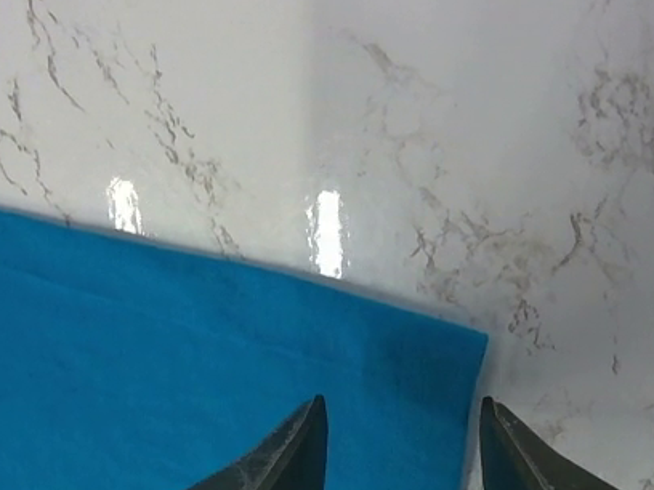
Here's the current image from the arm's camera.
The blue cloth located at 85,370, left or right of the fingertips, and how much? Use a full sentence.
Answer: The off-center distance of the blue cloth located at 85,370 from the gripper centerline is 9.7 cm left.
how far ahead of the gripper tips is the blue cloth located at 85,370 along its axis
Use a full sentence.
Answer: The fingertips would draw level with the blue cloth located at 85,370 after a forward move of 3.5 cm.
